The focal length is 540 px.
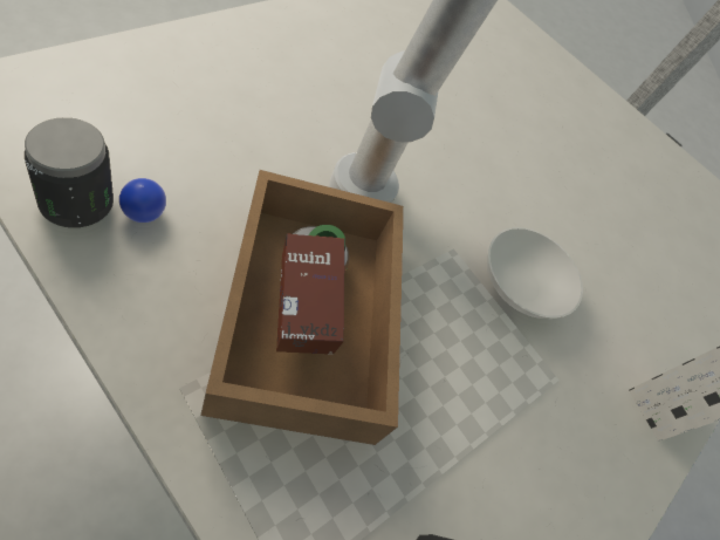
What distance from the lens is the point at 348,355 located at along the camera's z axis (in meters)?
0.681

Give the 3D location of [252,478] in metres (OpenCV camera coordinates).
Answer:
(-0.114, 0.218, 0.579)

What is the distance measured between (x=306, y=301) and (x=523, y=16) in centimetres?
105.2

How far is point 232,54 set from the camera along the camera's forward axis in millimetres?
908

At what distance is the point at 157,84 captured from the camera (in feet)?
2.695

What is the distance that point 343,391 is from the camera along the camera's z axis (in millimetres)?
655

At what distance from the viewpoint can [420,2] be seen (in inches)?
46.33

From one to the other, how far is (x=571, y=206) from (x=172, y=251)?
0.682m

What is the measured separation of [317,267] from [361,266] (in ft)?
0.550

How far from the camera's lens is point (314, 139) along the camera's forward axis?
862 millimetres

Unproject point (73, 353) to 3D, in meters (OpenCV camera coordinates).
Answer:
(-0.732, 0.211, 1.378)

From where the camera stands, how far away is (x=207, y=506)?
555 mm

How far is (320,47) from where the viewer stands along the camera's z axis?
98.9cm

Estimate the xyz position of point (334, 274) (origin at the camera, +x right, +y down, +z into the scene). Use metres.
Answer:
(-0.029, 0.005, 0.596)

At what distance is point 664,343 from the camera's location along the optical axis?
2.830 ft
